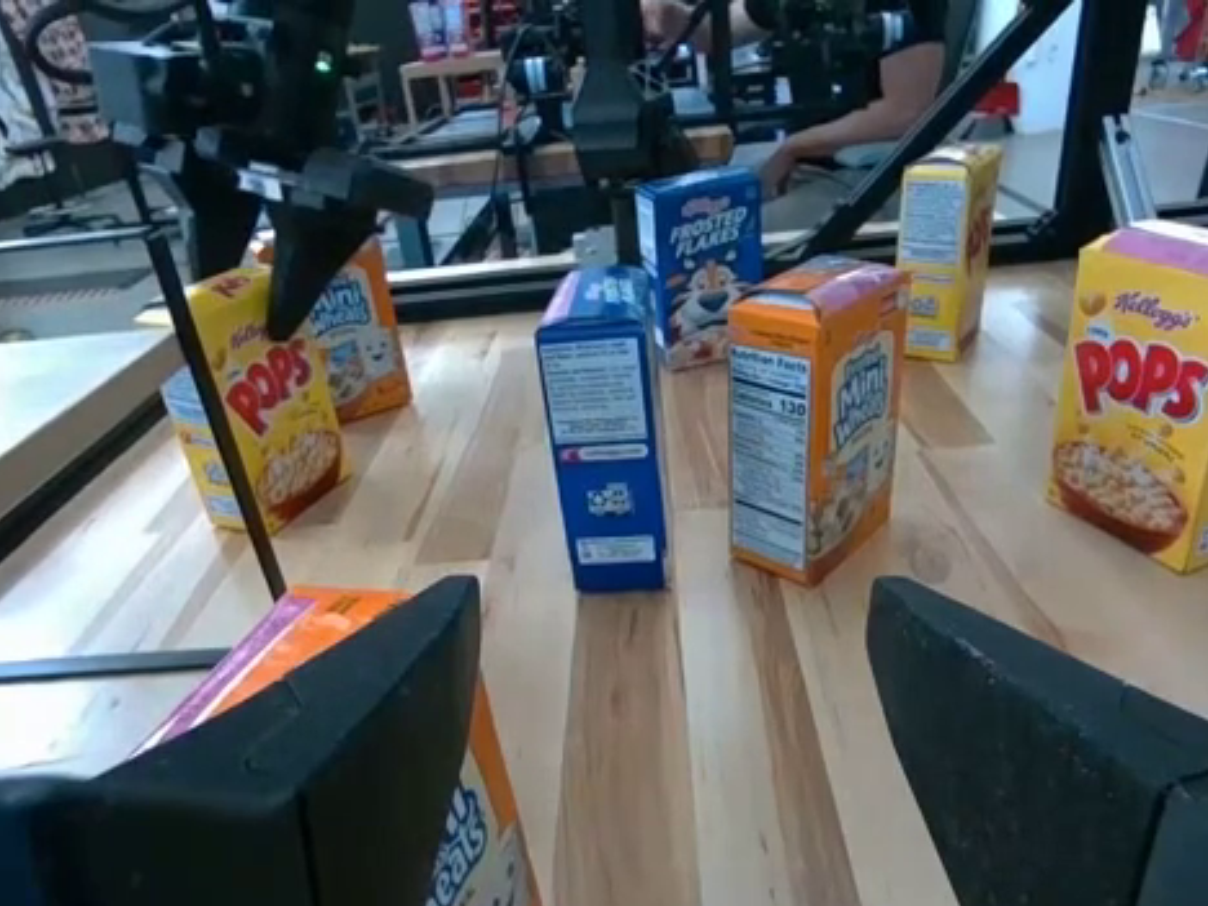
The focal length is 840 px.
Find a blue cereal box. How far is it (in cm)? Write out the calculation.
Location: (698, 207)
Edges: (694, 173), (715, 361)
Size in the image = √((715 - 694)² + (361 - 173)²) = 189 px
Physical size ≈ 12.7 cm
Depth = focal length × physical size / size in the image = 840 × 12.7 / 189 = 56.4 cm
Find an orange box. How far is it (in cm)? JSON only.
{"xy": [274, 649], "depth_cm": 16.2}
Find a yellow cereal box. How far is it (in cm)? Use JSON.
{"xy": [1204, 300], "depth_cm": 29.9}
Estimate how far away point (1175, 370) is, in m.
0.316
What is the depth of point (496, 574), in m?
0.395
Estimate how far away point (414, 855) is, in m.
0.082
